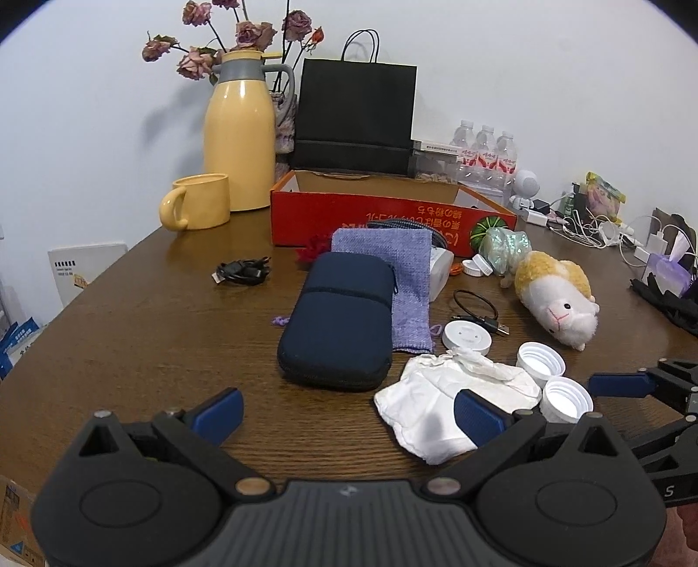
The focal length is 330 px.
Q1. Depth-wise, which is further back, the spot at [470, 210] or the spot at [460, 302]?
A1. the spot at [470, 210]

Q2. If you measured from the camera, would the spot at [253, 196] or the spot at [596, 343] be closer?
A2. the spot at [596, 343]

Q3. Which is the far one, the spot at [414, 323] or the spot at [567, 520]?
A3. the spot at [414, 323]

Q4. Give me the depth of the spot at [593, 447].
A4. 73 millimetres

